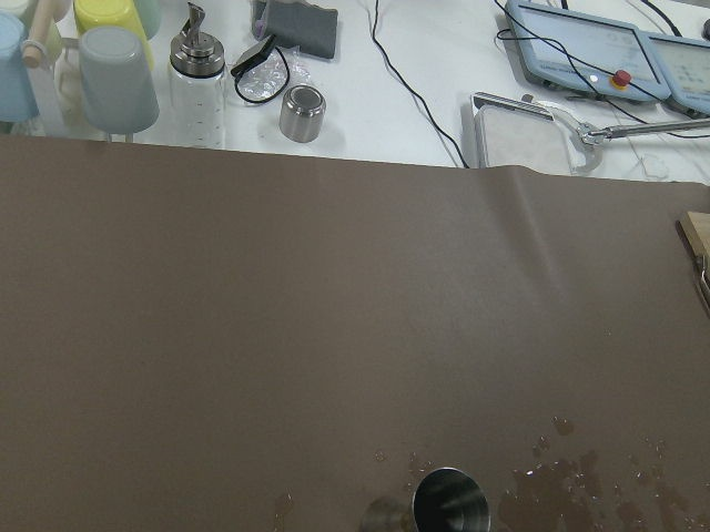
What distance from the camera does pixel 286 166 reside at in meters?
0.54

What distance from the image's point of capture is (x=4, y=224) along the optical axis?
43.1 centimetres

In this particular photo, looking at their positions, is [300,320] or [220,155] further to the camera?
[220,155]

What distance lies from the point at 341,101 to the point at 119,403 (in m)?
0.54

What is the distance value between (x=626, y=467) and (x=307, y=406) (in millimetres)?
292

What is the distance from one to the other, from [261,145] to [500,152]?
0.34 m

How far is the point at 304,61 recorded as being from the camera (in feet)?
2.58

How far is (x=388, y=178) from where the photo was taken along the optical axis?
0.56 meters

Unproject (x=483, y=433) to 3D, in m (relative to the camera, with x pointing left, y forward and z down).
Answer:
(-0.109, 0.443, 0.142)

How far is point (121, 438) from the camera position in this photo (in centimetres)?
37.1

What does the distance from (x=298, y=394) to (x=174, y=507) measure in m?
0.12

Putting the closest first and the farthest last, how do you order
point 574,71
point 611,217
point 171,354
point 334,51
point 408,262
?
1. point 171,354
2. point 408,262
3. point 611,217
4. point 334,51
5. point 574,71

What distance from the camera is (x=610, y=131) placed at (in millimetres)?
853

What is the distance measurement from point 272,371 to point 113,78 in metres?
0.32

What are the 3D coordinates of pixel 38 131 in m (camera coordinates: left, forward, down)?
(0.320, 0.519, -0.139)

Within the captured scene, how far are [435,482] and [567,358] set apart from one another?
252 mm

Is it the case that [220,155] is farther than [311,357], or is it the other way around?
[220,155]

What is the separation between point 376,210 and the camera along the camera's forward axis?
0.54m

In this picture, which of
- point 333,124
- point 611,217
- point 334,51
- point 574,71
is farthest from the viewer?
point 574,71

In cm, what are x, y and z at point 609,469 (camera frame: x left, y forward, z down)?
(-22.5, 45.6, 17.8)

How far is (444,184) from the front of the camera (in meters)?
0.58

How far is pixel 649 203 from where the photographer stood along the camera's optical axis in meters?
0.66

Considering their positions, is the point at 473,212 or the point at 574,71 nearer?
the point at 473,212
